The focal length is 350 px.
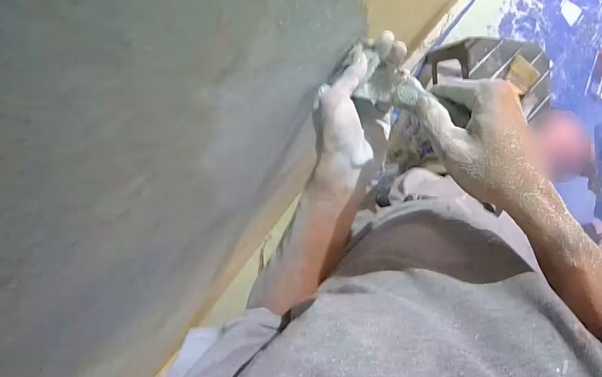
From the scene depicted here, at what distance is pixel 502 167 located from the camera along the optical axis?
0.654 feet

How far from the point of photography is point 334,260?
362mm

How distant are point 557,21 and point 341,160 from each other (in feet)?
4.851

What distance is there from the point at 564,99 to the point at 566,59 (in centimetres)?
18.5

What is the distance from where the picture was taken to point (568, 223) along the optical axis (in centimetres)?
19.7

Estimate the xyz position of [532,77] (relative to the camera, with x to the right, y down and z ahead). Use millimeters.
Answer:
(621, -299, 769)

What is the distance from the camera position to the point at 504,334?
189mm

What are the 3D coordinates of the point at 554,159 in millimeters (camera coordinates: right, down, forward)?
(1053, -107, 1199)

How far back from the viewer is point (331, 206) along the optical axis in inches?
13.37

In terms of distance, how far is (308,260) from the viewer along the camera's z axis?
1.171 feet

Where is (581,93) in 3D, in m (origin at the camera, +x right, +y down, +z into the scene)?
(1.196, -0.400, 1.121)

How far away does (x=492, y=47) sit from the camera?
800 millimetres

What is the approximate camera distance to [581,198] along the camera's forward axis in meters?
1.136

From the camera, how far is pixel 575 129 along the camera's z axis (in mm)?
1163
